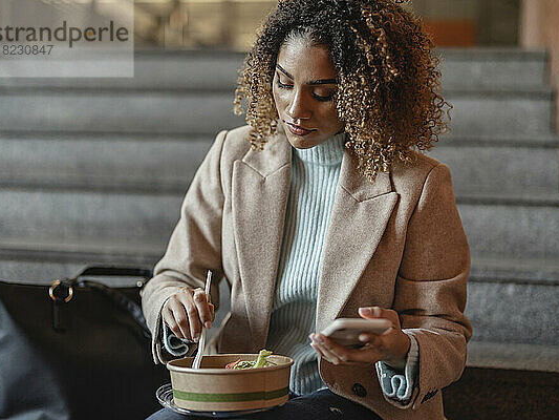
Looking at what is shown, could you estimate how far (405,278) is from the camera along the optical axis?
1.36 m

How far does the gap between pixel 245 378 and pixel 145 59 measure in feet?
7.04

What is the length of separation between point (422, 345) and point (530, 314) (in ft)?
2.44

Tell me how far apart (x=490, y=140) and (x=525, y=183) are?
0.16 metres

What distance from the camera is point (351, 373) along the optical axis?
1330mm

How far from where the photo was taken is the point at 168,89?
274cm

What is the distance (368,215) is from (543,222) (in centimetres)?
89

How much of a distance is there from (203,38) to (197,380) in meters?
4.46

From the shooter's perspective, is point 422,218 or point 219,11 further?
point 219,11

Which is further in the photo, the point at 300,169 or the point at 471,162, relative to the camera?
the point at 471,162

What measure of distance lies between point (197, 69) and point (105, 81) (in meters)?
0.34

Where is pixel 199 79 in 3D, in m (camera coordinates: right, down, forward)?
(-0.29, -0.48, 2.98)

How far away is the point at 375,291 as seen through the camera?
4.41ft

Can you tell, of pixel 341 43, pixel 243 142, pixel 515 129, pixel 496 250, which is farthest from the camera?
pixel 515 129

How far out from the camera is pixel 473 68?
280cm

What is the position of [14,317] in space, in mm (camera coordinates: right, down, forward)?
(-481, 195, 1469)

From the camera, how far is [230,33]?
5.34 metres

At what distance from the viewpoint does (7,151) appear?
2.56m

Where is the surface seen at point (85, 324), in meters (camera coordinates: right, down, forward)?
(-0.36, 0.21, 1.49)

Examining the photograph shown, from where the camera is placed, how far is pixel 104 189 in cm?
225

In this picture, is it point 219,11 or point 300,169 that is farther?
point 219,11

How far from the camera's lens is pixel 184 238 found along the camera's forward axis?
148cm

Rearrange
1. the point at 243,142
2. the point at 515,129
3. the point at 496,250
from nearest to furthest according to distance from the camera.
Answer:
the point at 243,142 < the point at 496,250 < the point at 515,129
